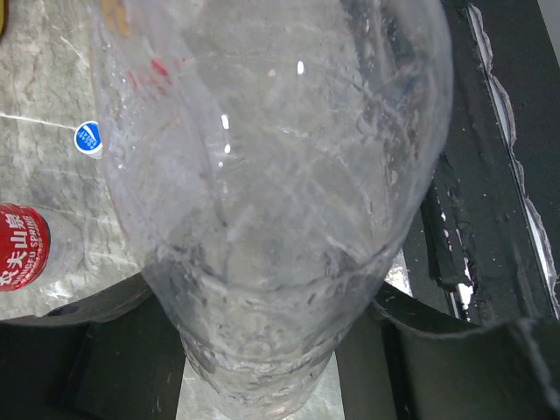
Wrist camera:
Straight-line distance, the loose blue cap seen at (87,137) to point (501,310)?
approx. 358mm

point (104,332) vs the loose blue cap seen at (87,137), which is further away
the loose blue cap seen at (87,137)

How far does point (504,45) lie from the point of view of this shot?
approx. 274mm

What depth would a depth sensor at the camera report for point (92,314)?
approx. 73mm

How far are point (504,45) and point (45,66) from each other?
approx. 404mm

